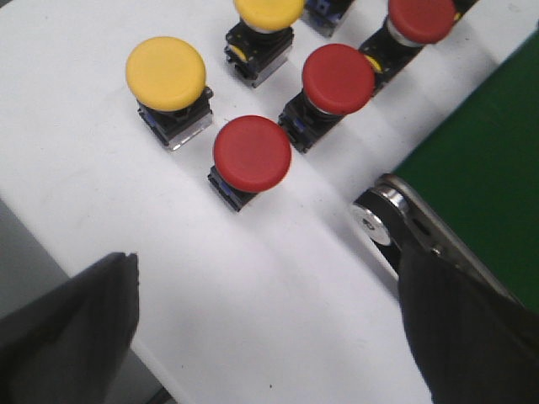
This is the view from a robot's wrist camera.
### Could you tell me whether the red button at (251, 147) would fit into a gap 1.9 centimetres wide?
no

### What's the camera depth reading for the red button at (251, 147)? Reply in plain English.
Depth: 19.9 centimetres.

